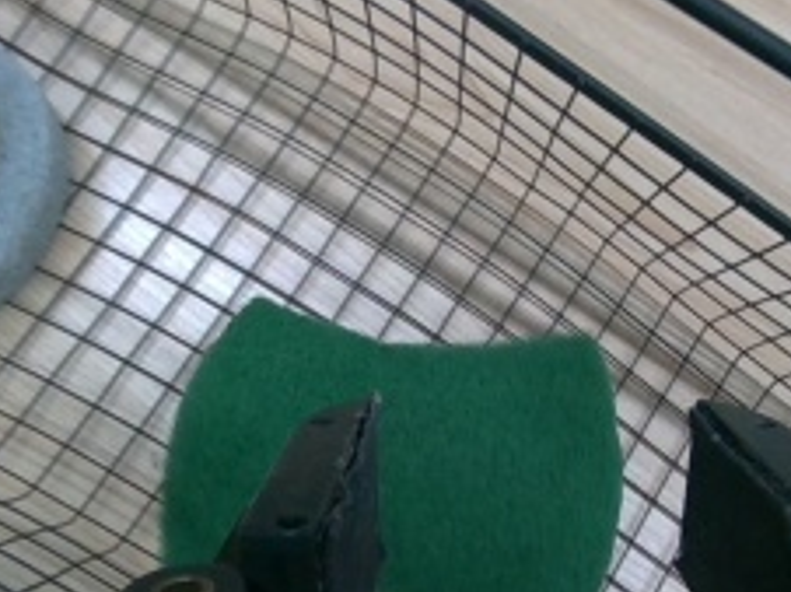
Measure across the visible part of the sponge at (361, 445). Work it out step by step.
Actual span ≈ 10.7 cm
Opposite edges: (182, 397), (618, 514)
Span in pixels = √((618 - 182)² + (514 - 397)²) = 451 px
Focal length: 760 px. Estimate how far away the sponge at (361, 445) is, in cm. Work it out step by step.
Distance from the camera = focal length × actual span / span in pixels = 760 × 10.7 / 451 = 18.0 cm
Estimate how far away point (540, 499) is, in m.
0.183
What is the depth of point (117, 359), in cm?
20.1
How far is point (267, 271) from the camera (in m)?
0.209
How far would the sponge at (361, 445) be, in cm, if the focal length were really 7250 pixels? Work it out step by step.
Distance from the camera = focal length × actual span / span in pixels = 7250 × 10.7 / 451 = 172.0 cm
